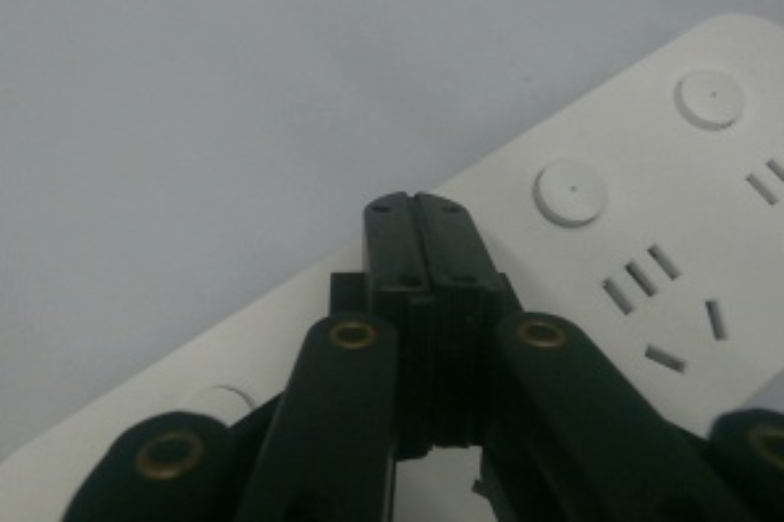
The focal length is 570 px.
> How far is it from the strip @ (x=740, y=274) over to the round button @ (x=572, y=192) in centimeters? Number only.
3.6
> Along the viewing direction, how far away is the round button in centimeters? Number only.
11.8
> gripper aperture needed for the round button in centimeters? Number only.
1.5
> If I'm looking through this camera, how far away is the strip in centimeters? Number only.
11.3
